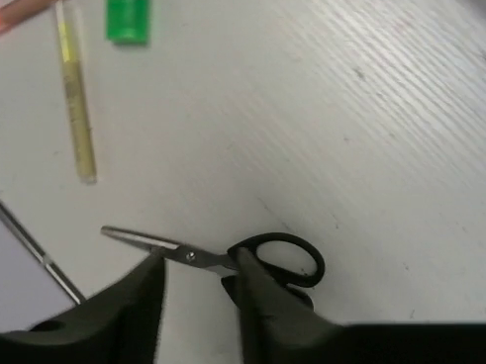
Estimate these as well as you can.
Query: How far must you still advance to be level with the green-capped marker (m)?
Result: 0.154 metres.
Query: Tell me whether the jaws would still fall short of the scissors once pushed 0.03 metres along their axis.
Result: Yes.
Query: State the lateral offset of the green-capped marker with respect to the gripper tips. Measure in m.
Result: Left by 0.050 metres.
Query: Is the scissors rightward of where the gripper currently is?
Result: No.
